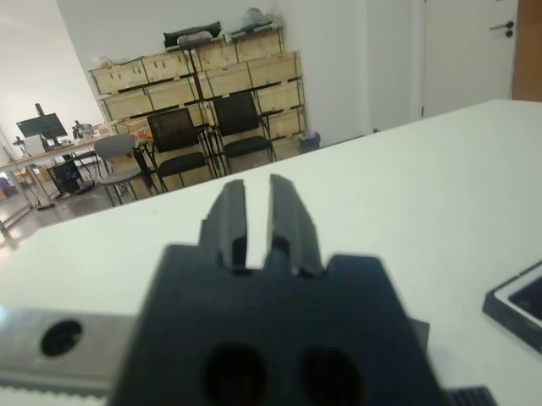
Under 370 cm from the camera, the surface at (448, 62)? Yep
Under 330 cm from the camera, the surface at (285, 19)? Yep
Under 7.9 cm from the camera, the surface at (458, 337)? Nope
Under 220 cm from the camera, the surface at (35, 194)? Nope
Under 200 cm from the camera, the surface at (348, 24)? Nope
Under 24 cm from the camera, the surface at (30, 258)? Nope
